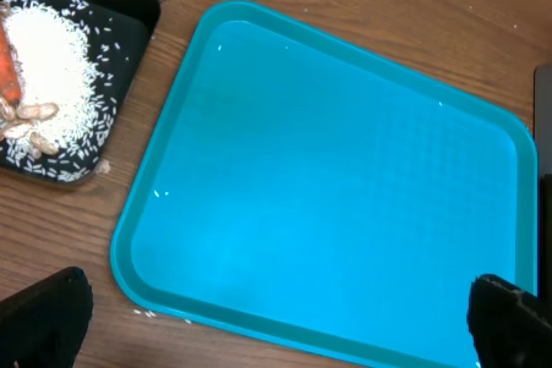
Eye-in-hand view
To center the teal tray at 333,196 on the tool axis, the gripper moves 5.0 cm to the right and 13.8 cm down.
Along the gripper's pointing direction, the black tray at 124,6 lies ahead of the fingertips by 31.7 cm.
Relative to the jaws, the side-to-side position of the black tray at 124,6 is 14.6 cm to the left.
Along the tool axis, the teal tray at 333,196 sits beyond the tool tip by 25.6 cm.
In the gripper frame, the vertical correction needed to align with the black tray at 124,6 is 2.9 cm up.
